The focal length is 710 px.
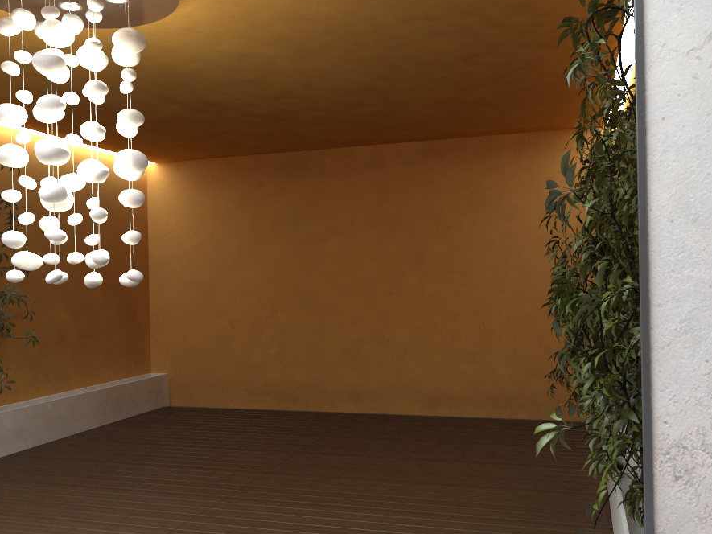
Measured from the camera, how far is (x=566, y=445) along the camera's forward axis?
2.04 metres

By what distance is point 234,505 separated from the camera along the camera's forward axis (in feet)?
15.4

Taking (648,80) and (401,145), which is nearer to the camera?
(648,80)

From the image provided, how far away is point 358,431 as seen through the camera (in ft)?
22.8

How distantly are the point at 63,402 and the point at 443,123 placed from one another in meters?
4.61

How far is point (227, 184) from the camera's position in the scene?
28.0 ft

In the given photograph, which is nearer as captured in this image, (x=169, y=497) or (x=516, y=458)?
(x=169, y=497)

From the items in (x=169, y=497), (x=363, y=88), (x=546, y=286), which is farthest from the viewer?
(x=546, y=286)

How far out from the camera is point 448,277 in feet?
25.4

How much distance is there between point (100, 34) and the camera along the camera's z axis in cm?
433

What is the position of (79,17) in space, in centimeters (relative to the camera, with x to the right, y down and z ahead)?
(-139, -125, 360)

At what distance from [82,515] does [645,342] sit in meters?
3.94

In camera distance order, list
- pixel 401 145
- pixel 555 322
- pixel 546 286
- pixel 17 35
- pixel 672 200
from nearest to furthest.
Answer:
pixel 672 200, pixel 555 322, pixel 17 35, pixel 546 286, pixel 401 145

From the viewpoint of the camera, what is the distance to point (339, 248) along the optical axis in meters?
8.10

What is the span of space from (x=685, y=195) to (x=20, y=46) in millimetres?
4164

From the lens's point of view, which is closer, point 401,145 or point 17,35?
point 17,35

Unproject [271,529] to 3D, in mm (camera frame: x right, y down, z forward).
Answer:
(-503, 1563, 4207)

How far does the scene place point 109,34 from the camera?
4.33 metres

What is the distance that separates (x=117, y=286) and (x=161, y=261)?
0.73m

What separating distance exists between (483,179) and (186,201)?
11.8 ft

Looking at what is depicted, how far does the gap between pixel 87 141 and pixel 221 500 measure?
4.35 metres

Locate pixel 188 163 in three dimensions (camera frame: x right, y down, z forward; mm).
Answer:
(-2037, -1257, 8700)

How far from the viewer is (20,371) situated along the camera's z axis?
6.76m
